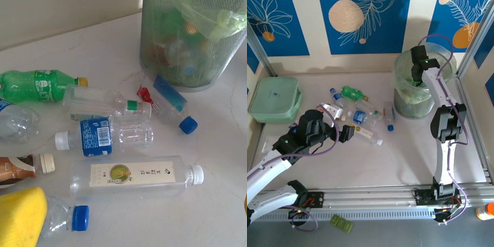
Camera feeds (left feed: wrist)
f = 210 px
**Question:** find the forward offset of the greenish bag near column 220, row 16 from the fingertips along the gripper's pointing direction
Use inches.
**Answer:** 11.3 in

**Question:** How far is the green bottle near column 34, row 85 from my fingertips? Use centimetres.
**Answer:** 36.0 cm

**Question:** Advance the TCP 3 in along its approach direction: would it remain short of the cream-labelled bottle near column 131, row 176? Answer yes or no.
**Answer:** Yes

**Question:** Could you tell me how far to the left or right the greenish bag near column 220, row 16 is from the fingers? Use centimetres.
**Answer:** Right: 11.8 cm

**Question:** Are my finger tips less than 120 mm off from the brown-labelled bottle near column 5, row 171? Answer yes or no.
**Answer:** No

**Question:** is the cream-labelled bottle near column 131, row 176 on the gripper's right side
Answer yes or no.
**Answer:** No

